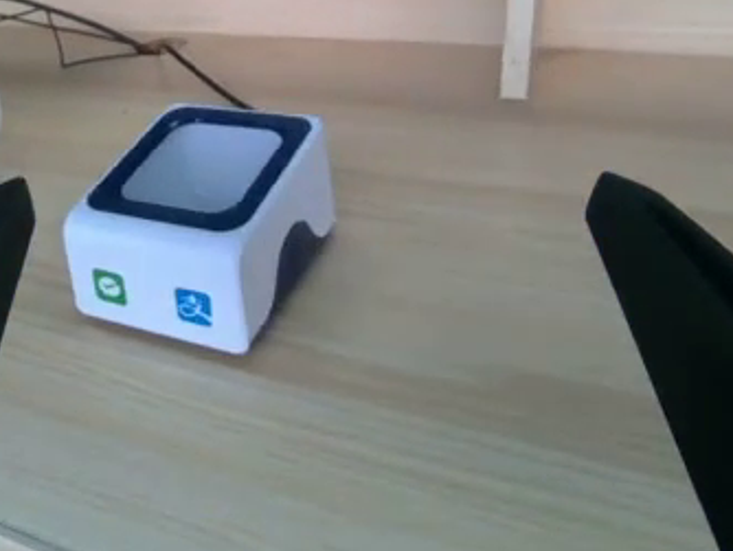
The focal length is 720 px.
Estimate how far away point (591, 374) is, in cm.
25.6
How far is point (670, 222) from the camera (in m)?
0.105
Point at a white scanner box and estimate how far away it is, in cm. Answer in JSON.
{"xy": [200, 229], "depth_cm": 27.7}
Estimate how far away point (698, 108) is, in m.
0.408
